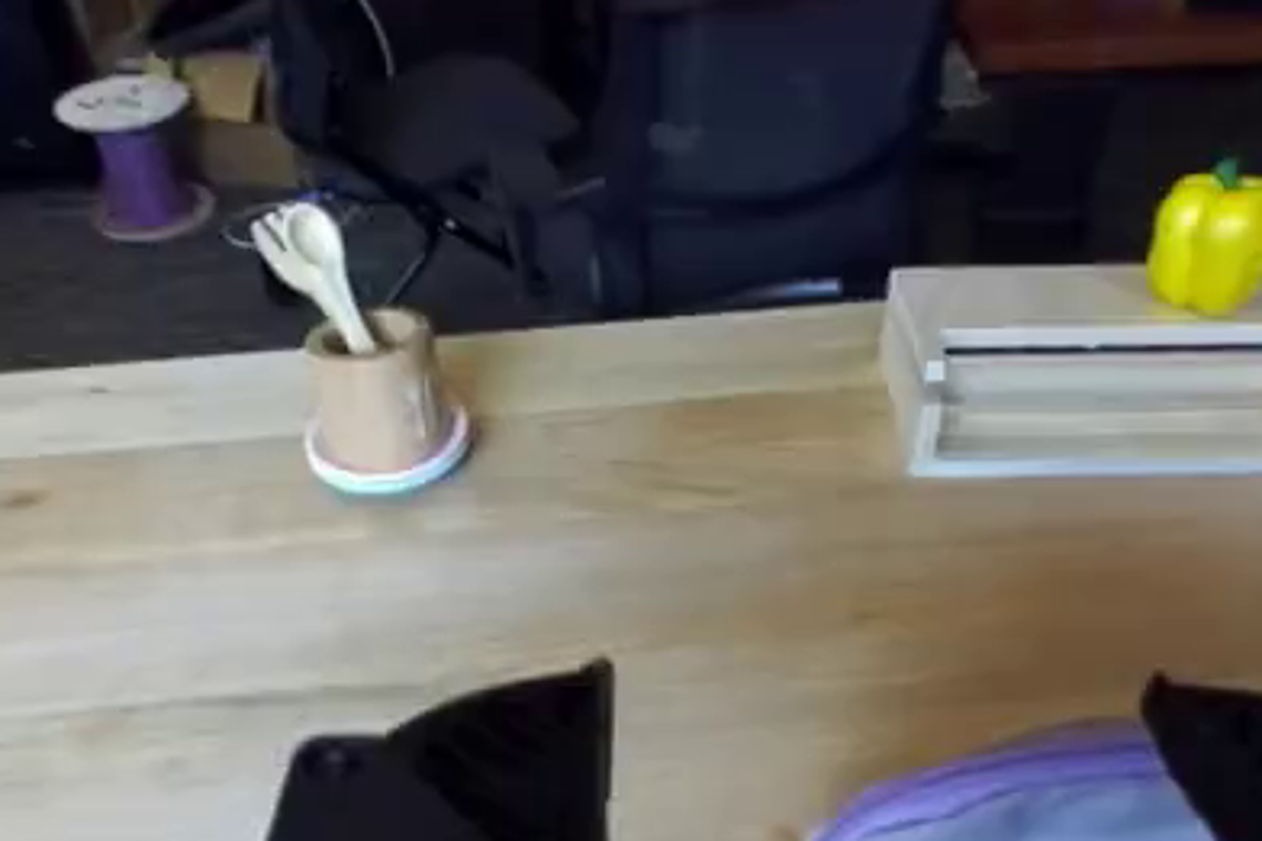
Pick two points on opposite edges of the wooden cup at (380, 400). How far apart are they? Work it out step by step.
True size: about 7.3 cm
Opposite edges: (370, 311), (389, 471)
Apparent size = sqrt((389 - 370)^2 + (471 - 311)^2) = 161 px
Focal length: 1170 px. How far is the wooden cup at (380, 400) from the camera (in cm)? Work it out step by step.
Depth = focal length * true size / apparent size = 1170 * 7.3 / 161 = 53.0 cm
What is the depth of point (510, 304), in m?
1.978
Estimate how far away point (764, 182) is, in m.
1.214
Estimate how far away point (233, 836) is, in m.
0.406
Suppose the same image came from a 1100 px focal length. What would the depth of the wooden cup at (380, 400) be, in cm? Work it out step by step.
Depth = focal length * true size / apparent size = 1100 * 7.3 / 161 = 49.9 cm
